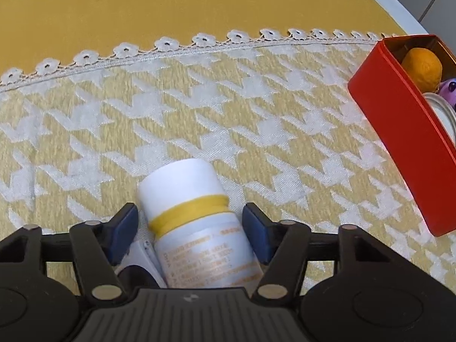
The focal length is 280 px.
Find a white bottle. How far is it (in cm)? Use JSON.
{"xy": [202, 245], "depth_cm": 11.5}
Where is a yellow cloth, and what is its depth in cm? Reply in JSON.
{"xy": [97, 10], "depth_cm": 25.4}
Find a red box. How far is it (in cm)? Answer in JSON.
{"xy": [388, 100], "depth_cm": 19.9}
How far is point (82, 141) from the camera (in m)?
0.184
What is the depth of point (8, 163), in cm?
16.8
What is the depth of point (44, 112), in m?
0.190
